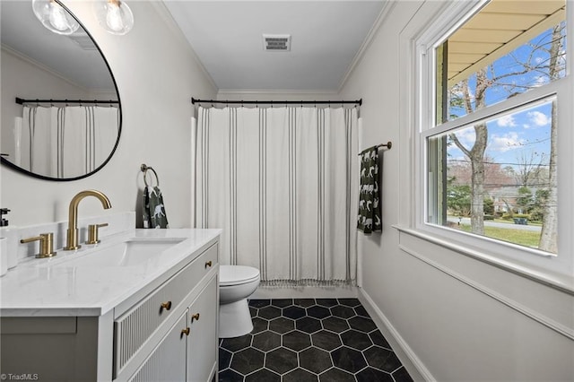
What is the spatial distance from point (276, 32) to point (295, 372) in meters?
2.38

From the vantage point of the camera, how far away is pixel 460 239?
1.21m

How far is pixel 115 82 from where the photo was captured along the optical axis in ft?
4.43

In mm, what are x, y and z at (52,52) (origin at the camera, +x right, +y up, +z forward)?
(-900, 532, 1030)

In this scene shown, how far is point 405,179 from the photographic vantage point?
1637 millimetres

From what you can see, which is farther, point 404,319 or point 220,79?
point 220,79

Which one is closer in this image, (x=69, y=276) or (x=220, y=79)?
(x=69, y=276)

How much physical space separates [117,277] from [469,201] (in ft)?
4.51

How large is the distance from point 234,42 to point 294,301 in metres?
2.36

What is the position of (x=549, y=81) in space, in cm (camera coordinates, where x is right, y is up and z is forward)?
(84, 35, 85)

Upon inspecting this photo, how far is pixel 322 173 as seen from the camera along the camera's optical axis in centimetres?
255

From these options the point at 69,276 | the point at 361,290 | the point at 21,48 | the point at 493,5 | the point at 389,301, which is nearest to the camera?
the point at 69,276

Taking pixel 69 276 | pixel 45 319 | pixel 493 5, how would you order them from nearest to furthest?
pixel 45 319 < pixel 69 276 < pixel 493 5

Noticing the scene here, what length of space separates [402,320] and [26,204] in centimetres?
190

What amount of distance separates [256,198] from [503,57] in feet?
6.42

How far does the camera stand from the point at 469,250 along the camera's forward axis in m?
1.06

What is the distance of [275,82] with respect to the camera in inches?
121

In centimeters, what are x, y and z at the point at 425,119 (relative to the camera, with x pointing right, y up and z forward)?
(80, 41, 155)

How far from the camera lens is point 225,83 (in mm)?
3119

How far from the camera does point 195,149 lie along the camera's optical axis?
2.52m

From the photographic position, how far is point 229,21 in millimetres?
2010

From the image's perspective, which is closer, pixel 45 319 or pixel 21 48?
pixel 45 319

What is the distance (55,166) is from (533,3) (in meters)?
1.84
